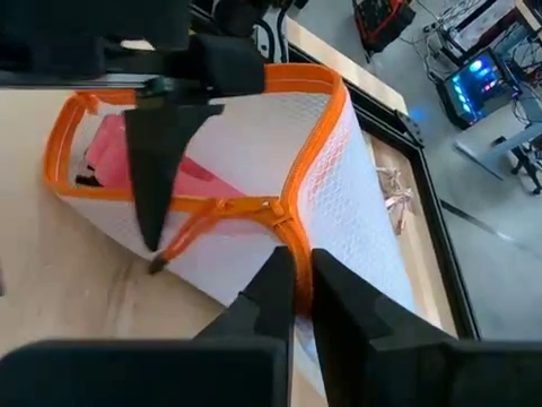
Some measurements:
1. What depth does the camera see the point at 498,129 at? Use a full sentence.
From the lens, the point at 498,129 is about 3.400 m away.
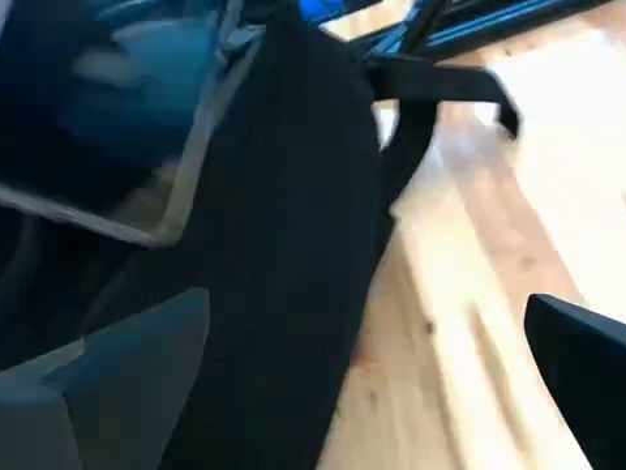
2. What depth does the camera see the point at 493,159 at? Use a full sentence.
From the lens, the point at 493,159 is about 0.340 m away.
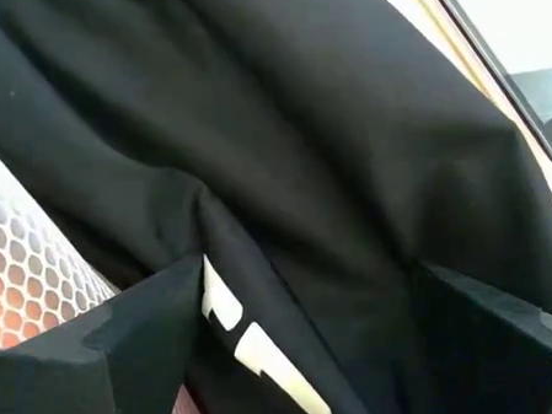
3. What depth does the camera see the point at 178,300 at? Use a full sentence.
From the lens, the point at 178,300 is about 0.084 m away.
